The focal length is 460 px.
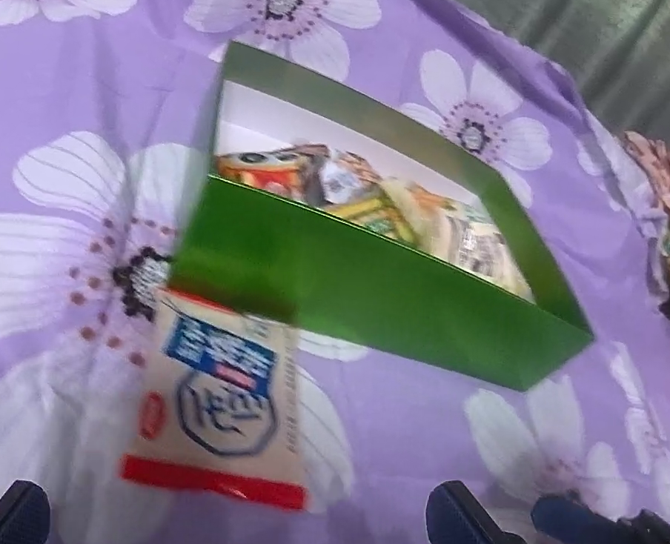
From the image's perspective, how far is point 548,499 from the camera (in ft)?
0.556

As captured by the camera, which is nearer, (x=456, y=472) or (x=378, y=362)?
(x=456, y=472)

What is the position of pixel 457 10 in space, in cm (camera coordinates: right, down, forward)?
(16.7, -32.8, 49.1)

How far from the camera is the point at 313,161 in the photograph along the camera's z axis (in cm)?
25.1

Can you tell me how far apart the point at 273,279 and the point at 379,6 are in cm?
45.6

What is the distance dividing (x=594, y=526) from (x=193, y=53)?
1.698ft

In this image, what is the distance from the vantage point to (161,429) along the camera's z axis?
0.465 feet

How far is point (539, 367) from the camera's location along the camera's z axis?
0.938ft

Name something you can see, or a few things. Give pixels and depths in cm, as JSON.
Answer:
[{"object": "green box", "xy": [363, 298], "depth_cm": 21.8}, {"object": "loose snack packet", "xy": [222, 409], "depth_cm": 16.1}]

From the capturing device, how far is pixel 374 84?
53.4 cm

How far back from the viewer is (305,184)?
0.804 ft

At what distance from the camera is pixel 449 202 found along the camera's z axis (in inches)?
10.12

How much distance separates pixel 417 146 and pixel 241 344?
0.265 metres

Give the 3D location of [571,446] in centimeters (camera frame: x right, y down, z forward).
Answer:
(18.8, 12.1, 30.0)

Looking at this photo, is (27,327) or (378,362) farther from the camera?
(378,362)

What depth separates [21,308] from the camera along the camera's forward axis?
15.0 centimetres

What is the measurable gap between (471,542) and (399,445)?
13.4 cm

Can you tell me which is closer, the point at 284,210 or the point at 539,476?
the point at 284,210
